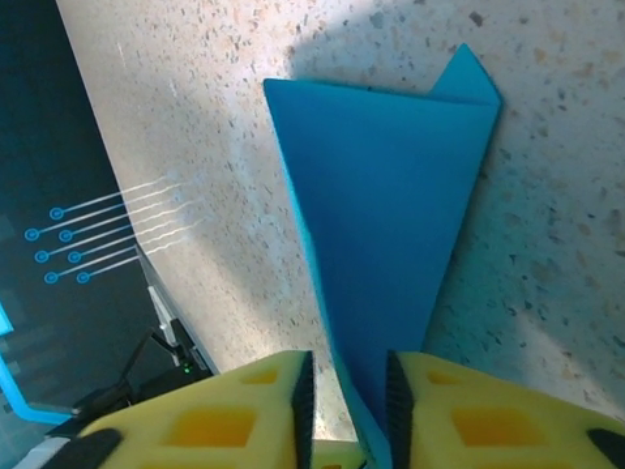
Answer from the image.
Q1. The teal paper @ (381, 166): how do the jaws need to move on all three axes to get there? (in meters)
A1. right by 0.007 m; up by 0.026 m; forward by 0.036 m

